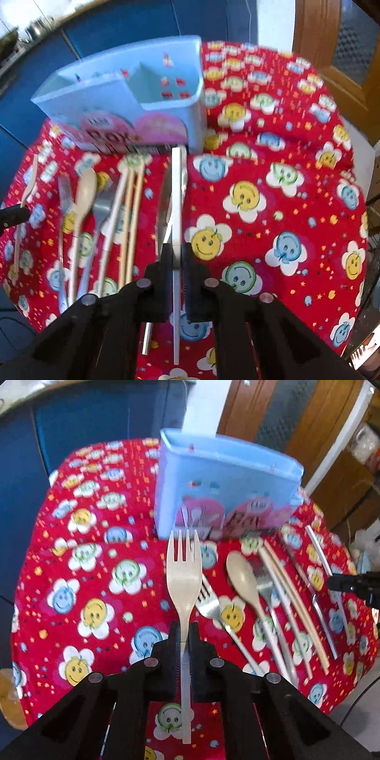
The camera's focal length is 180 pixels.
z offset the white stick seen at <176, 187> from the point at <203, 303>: 58 millimeters
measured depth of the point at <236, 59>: 265 millimeters
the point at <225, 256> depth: 139 millimeters
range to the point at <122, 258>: 145 millimeters
